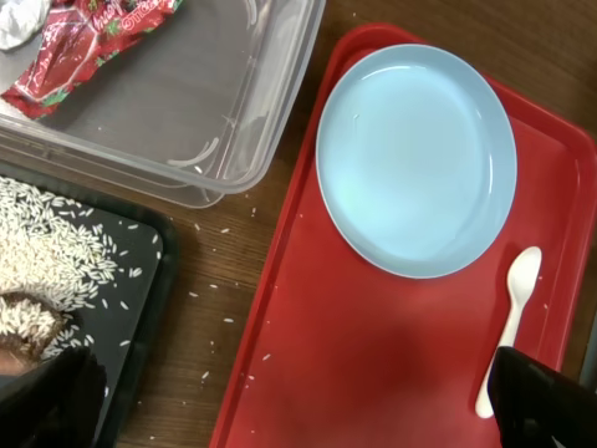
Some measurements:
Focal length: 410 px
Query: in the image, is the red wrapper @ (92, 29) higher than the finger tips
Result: Yes
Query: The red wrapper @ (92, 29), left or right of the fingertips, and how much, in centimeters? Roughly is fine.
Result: Left: 13 centimeters
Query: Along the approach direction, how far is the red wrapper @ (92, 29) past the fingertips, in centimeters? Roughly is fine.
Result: 21 centimeters
